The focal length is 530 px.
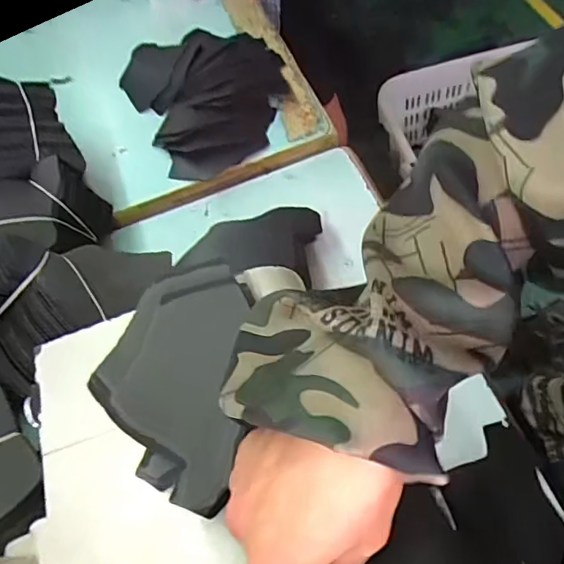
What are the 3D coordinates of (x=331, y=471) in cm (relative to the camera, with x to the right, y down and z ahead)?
(2.0, 7.8, 22.0)

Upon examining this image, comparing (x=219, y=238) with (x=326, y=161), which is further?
(x=326, y=161)

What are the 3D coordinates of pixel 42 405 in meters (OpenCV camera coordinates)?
(-0.179, 0.093, 0.397)

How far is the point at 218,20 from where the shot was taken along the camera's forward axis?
0.841 metres

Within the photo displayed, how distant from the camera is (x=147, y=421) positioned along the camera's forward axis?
35.9 centimetres

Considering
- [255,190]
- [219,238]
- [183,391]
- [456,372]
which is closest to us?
[456,372]

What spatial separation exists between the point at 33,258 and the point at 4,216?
11.9 cm

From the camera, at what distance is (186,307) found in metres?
0.391

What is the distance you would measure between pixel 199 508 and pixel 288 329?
0.133 metres

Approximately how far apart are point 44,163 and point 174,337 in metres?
0.290

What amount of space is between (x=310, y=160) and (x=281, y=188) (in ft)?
0.171

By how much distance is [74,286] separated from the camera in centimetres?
47.0

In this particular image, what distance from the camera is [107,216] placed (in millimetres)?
638

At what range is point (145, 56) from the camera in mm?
788

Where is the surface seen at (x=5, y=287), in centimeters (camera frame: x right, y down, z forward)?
(-23.2, 0.5, 44.6)

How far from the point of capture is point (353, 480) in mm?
220

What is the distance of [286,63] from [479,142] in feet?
1.742

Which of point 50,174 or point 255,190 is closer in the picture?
point 50,174

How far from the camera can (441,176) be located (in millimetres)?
258

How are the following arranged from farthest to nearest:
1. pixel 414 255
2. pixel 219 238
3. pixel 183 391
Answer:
pixel 219 238
pixel 183 391
pixel 414 255

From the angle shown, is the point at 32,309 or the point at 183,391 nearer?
the point at 183,391

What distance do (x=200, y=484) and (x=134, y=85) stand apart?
0.616 meters

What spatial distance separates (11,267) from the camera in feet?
1.447
